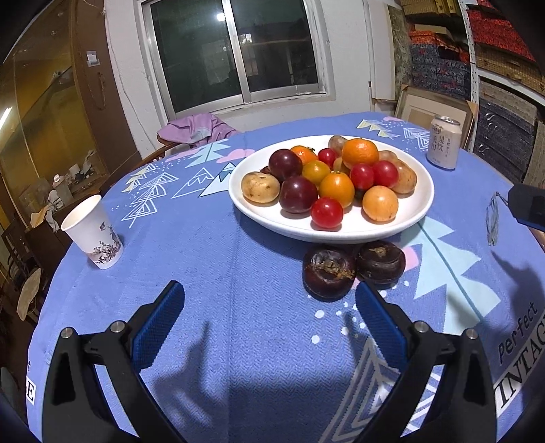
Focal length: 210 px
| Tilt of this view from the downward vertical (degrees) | 50 |
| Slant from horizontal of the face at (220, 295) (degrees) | 0 |
